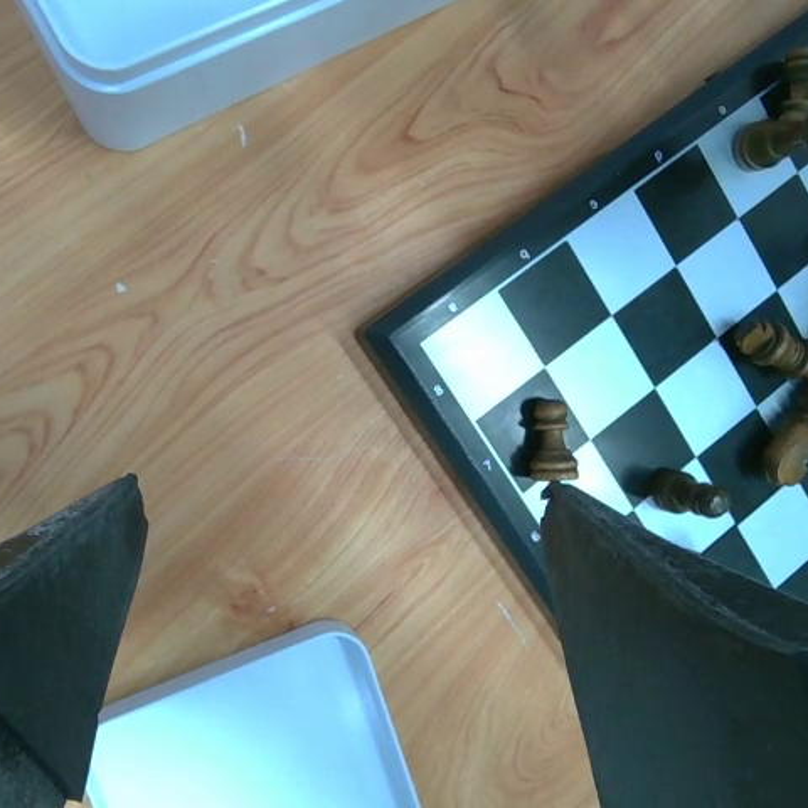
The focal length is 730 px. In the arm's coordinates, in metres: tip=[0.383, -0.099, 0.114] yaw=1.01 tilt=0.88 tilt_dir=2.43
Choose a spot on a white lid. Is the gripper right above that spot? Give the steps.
White lid: pixel (130, 41)
Spot straight below the gripper: (286, 454)
Error right in the picture: about -0.048 m
Error up in the picture: about 0.107 m
Picture right, in the arm's axes = (cos(yaw), sin(yaw)) = (cos(1.01), sin(1.01)) = (0.532, 0.847)
Picture up, in the arm's axes = (-sin(yaw), cos(yaw)) = (-0.847, 0.532)
Move = error right * picture right + error up * picture up = -0.048 * (0.532, 0.847) + 0.107 * (-0.847, 0.532) = (-0.116, 0.016) m
Goal = tip + move = (0.383, -0.099) + (-0.116, 0.016) = (0.267, -0.083) m
Length of the move = sqrt((-0.116)^2 + 0.016^2) = 0.117 m
Lined up (within 0.02 m)? 0.117 >= 0.02, so no
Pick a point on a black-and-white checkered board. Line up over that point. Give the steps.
Black-and-white checkered board: pixel (675, 244)
Spot straight below the gripper: (286, 454)
Error right in the picture: about 0.137 m
Error up in the picture: about 0.077 m
Picture right, in the arm's axes = (cos(yaw), sin(yaw)) = (cos(1.01), sin(1.01)) = (0.532, 0.847)
Picture up, in the arm's axes = (-sin(yaw), cos(yaw)) = (-0.847, 0.532)
Move = error right * picture right + error up * picture up = 0.137 * (0.532, 0.847) + 0.077 * (-0.847, 0.532) = (0.008, 0.157) m
Goal = tip + move = (0.383, -0.099) + (0.008, 0.157) = (0.391, 0.058) m
Length of the move = sqrt(0.008^2 + 0.157^2) = 0.157 m
Already lined up (within 0.02 m)? 0.157 >= 0.02, so no
